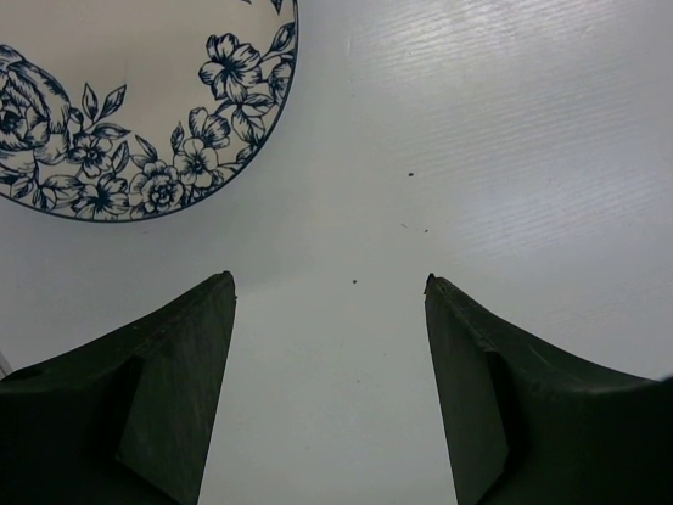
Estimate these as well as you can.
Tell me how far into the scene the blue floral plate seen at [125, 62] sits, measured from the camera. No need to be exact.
approx. 10 in
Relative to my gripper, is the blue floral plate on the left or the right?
left
